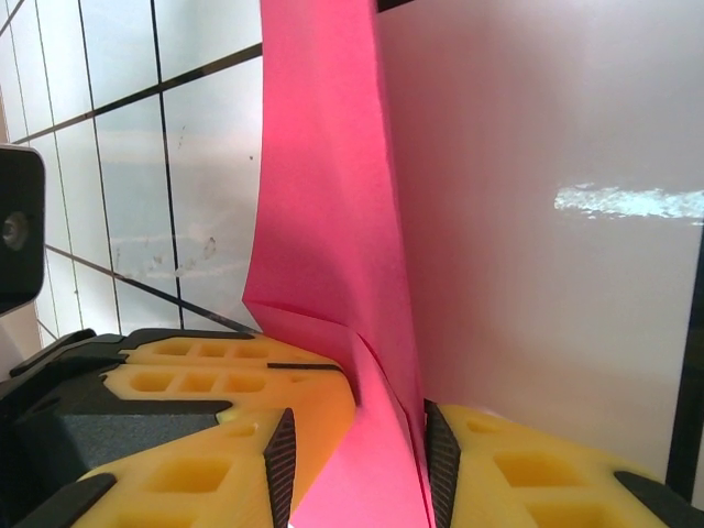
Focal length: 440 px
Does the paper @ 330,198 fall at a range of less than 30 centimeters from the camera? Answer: yes
